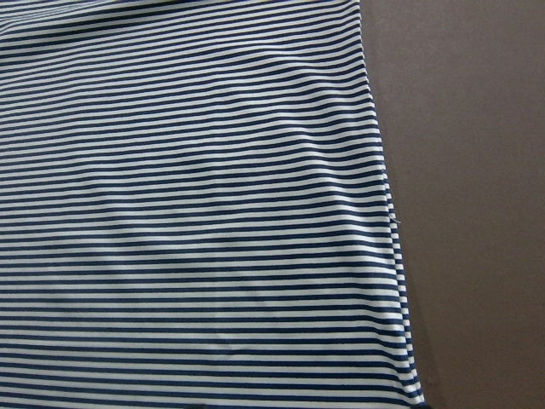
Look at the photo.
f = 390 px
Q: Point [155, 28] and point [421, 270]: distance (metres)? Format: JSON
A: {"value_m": 0.27}
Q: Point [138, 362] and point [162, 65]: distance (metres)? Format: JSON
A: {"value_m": 0.21}
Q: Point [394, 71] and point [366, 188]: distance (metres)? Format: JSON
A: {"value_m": 0.09}
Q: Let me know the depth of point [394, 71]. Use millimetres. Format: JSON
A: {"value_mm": 267}
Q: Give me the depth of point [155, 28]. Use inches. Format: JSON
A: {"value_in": 12}
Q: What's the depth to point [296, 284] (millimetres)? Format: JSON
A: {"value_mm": 239}
